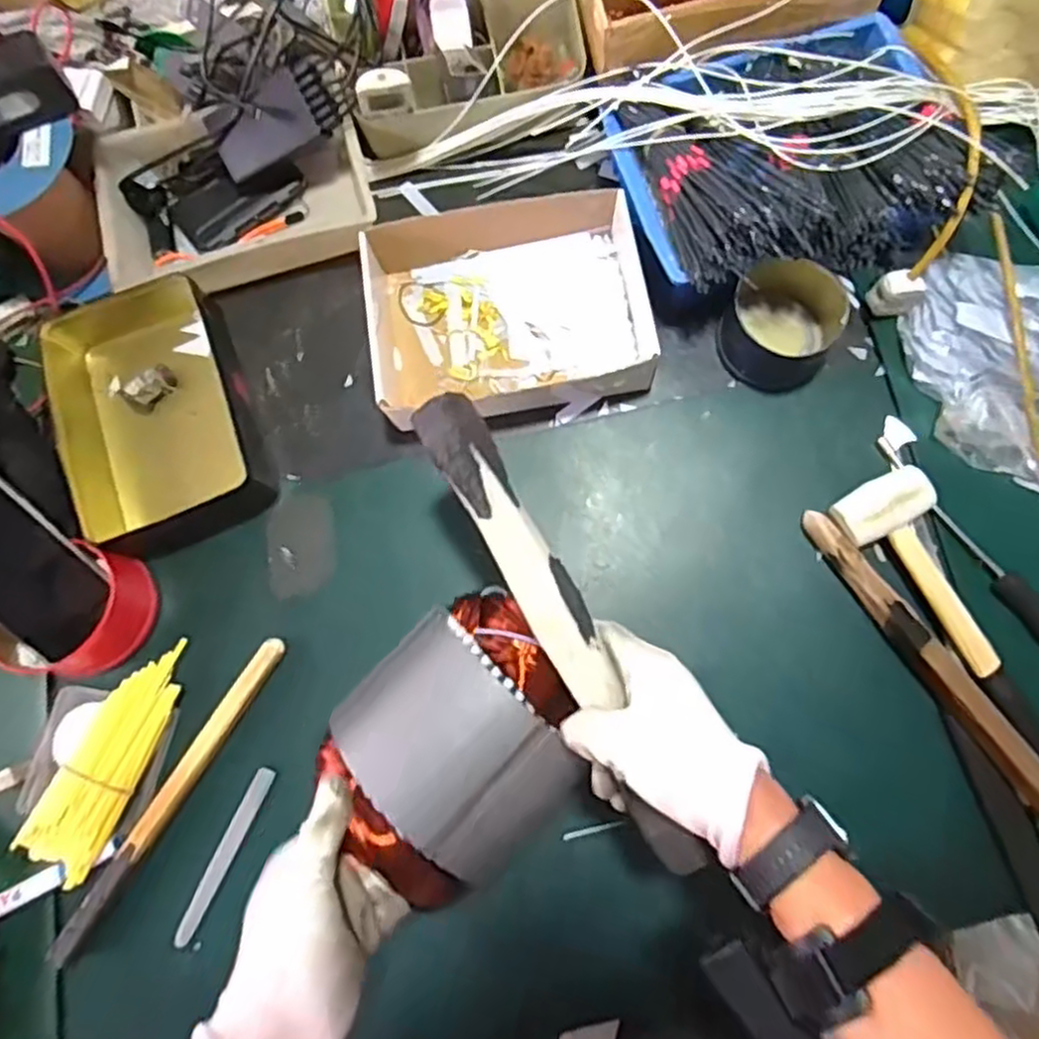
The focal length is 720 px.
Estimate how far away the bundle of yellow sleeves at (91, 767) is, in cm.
56.5
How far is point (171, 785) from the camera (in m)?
0.559
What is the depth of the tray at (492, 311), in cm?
66.8
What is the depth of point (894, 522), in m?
0.588
